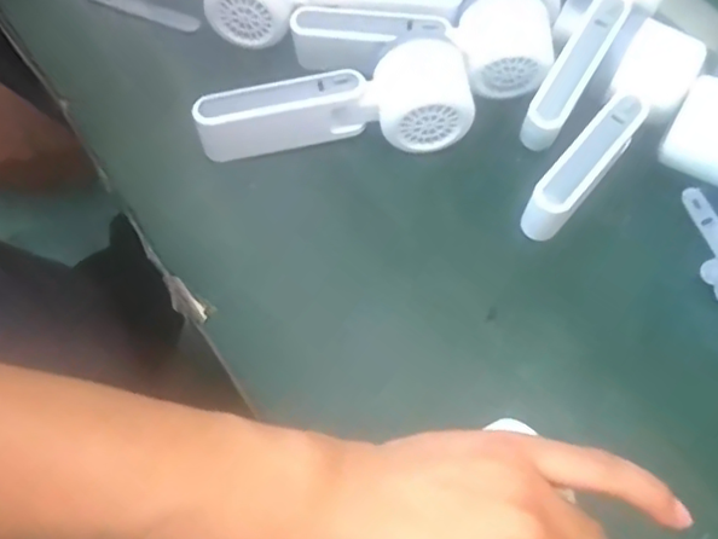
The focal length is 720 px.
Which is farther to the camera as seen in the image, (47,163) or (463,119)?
(47,163)

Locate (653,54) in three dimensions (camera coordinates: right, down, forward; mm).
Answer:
(182, -133, 443)

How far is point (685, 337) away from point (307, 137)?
0.255 meters

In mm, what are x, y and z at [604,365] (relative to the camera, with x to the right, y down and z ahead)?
(141, 55, 412)

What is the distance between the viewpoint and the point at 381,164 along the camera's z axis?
45.9cm

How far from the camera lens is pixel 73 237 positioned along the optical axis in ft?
3.636

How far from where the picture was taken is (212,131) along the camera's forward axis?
0.432 m

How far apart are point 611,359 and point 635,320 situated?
1.08 inches

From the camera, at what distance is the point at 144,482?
261mm

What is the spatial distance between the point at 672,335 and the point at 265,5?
1.070 ft

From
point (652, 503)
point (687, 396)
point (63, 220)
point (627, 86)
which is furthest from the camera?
point (63, 220)

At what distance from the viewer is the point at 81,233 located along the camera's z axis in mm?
1110

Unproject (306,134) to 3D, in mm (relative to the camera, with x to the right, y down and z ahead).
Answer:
(-33, -84, 449)

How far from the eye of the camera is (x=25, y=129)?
1.134 m

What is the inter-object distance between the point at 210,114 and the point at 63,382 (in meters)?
0.198

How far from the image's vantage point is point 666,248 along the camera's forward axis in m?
0.432

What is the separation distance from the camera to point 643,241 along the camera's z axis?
17.19 inches

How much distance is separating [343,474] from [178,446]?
2.57 inches

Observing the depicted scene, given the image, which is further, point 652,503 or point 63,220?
point 63,220

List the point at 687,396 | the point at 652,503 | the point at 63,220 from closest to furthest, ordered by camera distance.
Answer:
the point at 652,503 → the point at 687,396 → the point at 63,220

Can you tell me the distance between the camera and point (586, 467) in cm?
28.1

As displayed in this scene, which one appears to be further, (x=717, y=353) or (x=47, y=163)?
(x=47, y=163)

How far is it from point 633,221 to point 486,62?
135 mm
